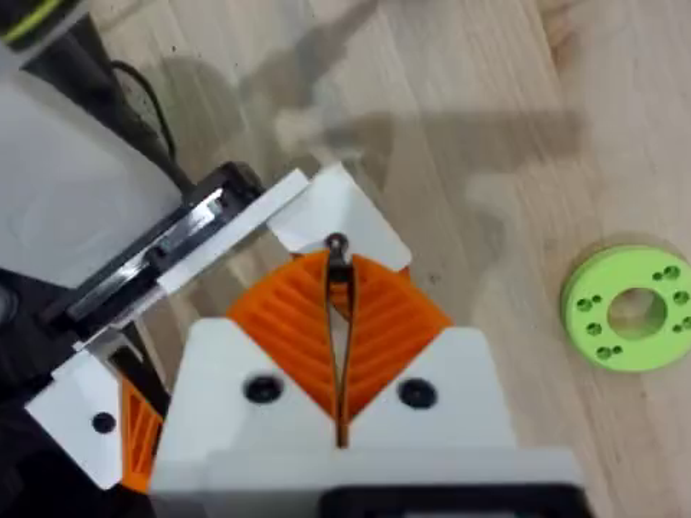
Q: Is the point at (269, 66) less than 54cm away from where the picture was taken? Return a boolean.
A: true
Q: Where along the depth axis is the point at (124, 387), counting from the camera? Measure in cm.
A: 22.6cm
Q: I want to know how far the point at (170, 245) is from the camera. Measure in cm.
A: 19.9cm
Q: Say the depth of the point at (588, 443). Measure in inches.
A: 16.3in
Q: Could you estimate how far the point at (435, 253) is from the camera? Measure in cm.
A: 38.8cm
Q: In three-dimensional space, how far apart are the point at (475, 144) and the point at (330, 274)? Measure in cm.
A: 22.1cm
